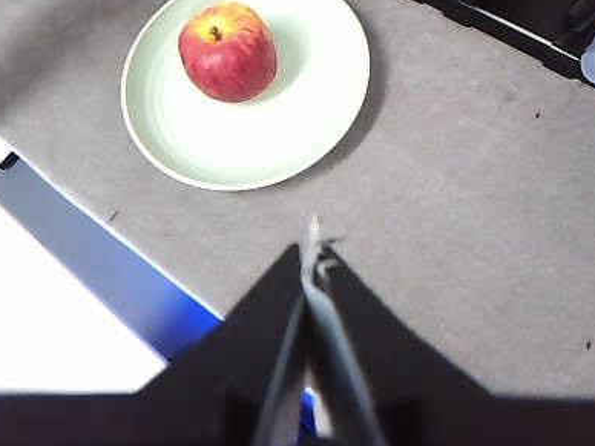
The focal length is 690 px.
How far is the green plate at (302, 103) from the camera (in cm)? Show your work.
Real size: about 19.7 cm
Edges: (121, 78), (367, 78)
Size in the image = 367 - 121 = 246 px
Distance from the camera = focal length * real size / size in the image = 690 * 19.7 / 246 = 55.3 cm
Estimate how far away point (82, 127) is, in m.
0.57
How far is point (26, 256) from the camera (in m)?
0.53
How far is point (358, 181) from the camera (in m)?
0.52
